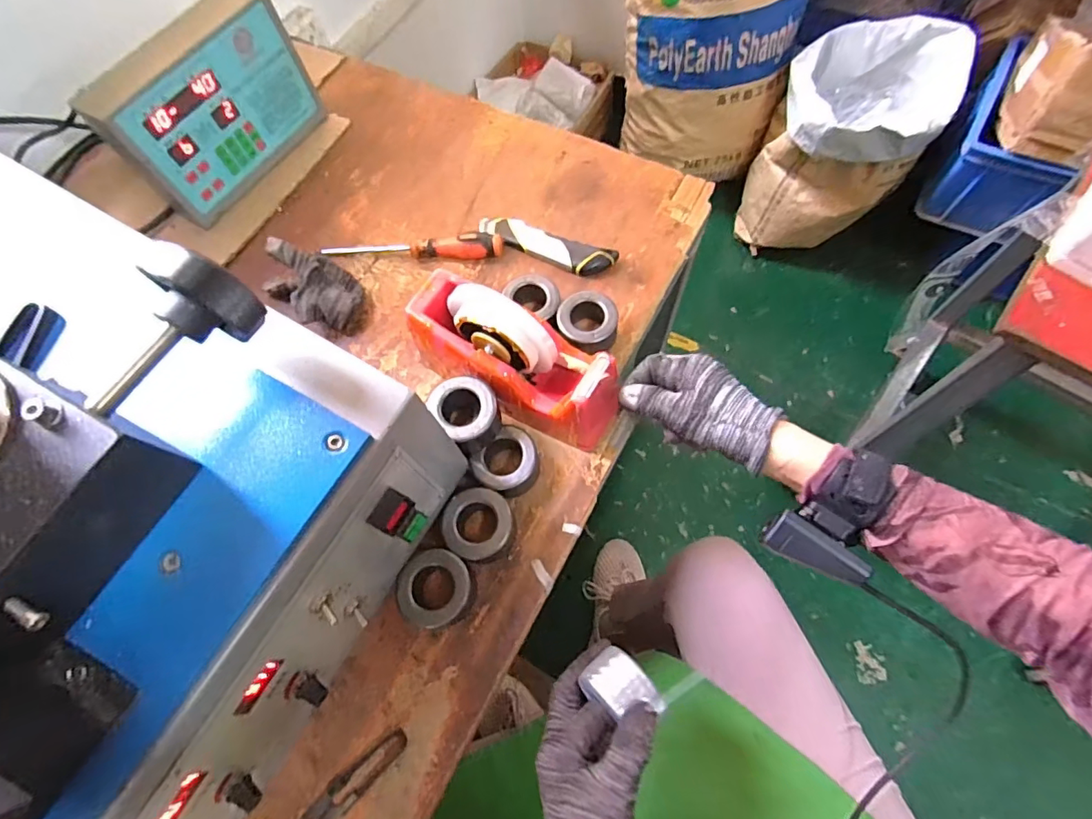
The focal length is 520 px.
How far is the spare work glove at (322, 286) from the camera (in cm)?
55.7
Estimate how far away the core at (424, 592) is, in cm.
44.0
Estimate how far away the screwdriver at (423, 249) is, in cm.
59.4
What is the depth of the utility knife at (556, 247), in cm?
59.0
